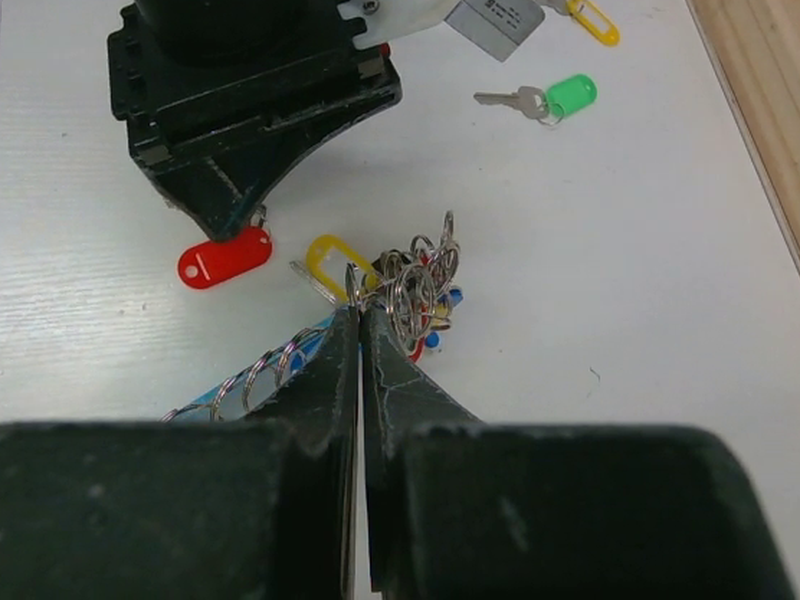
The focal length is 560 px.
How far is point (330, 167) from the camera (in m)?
0.318
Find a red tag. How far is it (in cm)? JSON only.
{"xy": [212, 262], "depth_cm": 27.8}
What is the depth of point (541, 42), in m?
0.396
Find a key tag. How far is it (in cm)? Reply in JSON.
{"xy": [582, 9], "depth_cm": 41.0}
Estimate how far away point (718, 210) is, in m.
0.384
